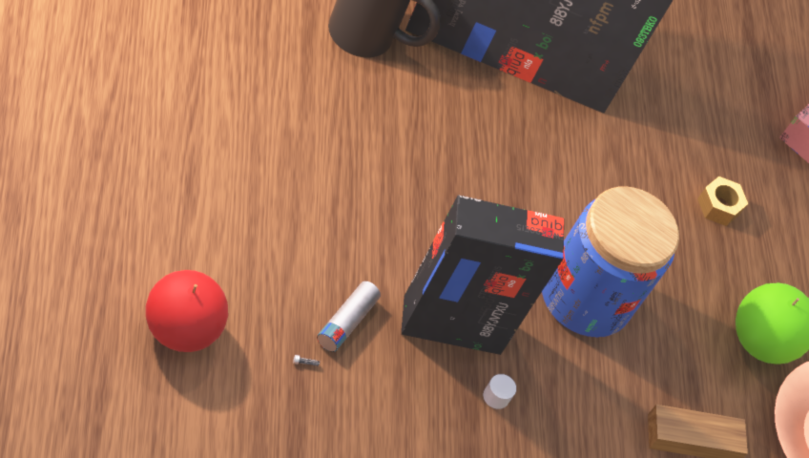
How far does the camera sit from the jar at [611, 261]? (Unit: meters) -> 1.54 meters.
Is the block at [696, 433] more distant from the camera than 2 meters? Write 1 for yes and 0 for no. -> 0
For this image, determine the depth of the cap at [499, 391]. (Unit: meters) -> 1.55 meters.
